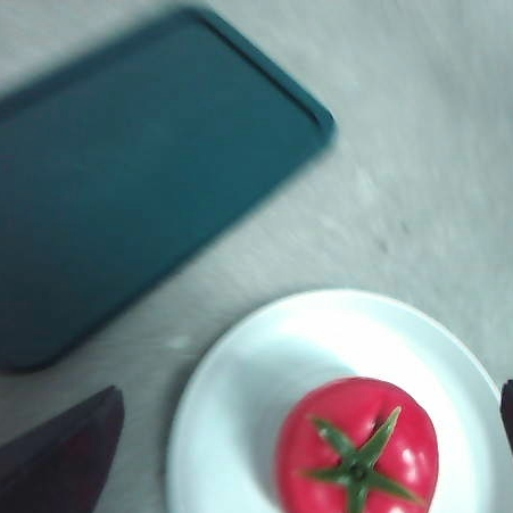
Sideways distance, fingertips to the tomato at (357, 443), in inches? Approximately 0.7 inches to the right.
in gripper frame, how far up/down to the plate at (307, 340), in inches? You'd move 2.9 inches down.
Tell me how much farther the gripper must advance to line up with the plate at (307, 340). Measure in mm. Roughly 168 millimetres ahead of the tips.
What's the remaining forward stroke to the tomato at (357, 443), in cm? About 8.4 centimetres, forward only.
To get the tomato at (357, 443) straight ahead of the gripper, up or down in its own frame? The gripper should go down.
